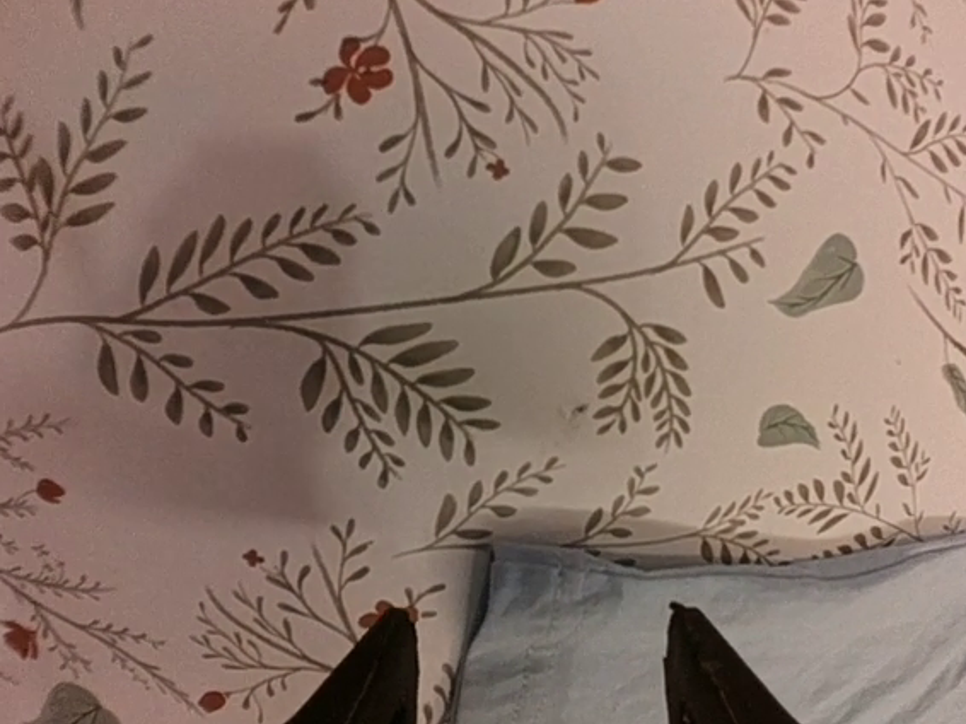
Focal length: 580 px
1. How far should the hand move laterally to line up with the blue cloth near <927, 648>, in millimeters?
right 160
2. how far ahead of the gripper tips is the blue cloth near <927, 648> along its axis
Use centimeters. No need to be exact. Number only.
5
